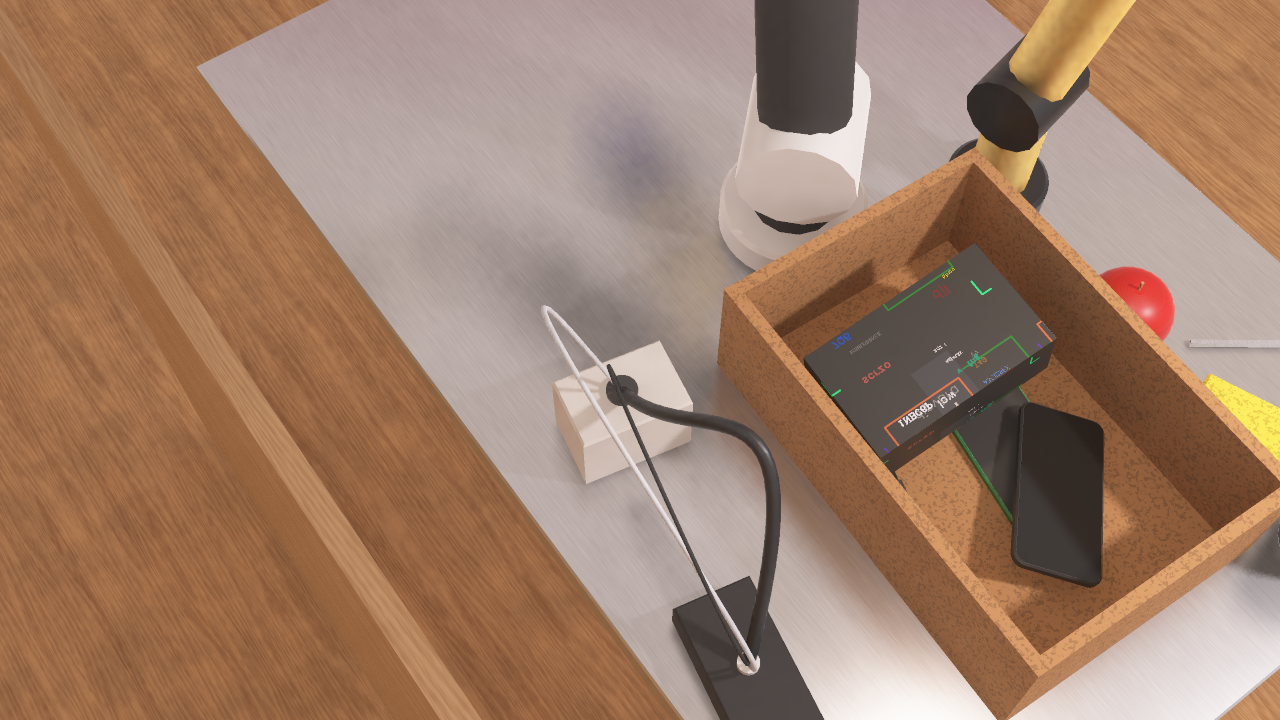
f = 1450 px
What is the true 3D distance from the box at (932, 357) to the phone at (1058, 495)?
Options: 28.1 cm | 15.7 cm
15.7 cm
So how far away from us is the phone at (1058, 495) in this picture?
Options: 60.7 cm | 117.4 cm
117.4 cm
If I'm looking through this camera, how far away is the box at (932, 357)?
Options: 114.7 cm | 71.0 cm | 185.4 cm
114.7 cm
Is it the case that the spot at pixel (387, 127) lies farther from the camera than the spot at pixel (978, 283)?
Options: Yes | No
Yes
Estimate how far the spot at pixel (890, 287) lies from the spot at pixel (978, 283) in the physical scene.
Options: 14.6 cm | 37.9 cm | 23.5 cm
14.6 cm
